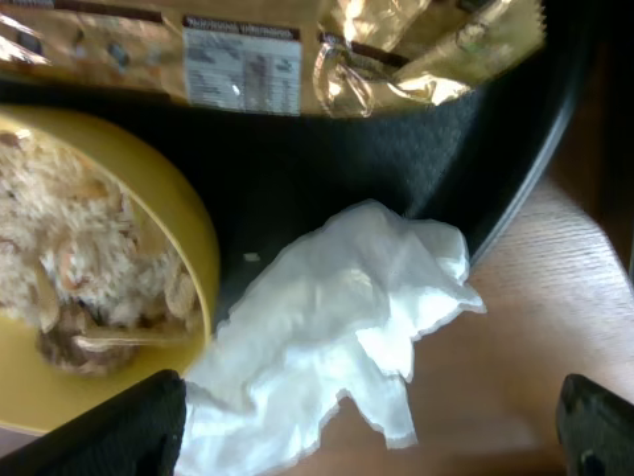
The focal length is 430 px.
**Question:** Estimate how far from the lens the foil wrapper seen at [254, 48] is. Use cm. Answer in a sentence.
**Answer:** Measured from the camera, the foil wrapper seen at [254, 48] is 11.2 cm away.

**Question:** need to line up on the foil wrapper seen at [254, 48], how much each way
Use cm. Answer in a sentence.
**Answer:** The alignment correction needed for the foil wrapper seen at [254, 48] in the end effector's frame is 3.0 cm left and 7.0 cm up.

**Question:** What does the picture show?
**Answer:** A crumpled white tissue lies over the edge of a black tray that holds a shiny gold packet and a round container of crumbly, light-coloured contents, with dark gripper fingers at the bottom corners.

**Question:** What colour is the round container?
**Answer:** The round container is yellow.

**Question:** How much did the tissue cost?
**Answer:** Can't tell from the photo.

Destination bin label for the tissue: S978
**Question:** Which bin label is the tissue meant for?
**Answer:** The tissue is meant for bin S978.

